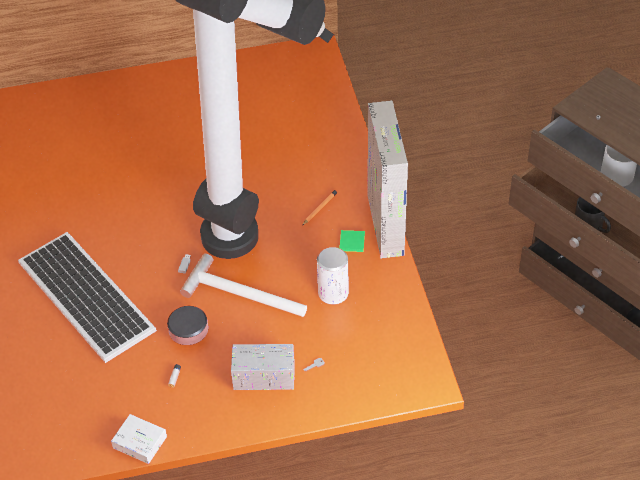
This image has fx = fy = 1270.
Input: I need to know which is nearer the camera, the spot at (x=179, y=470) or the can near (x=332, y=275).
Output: the can near (x=332, y=275)
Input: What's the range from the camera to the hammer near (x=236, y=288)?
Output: ~2.76 meters
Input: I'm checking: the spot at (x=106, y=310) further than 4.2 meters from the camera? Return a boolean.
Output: false
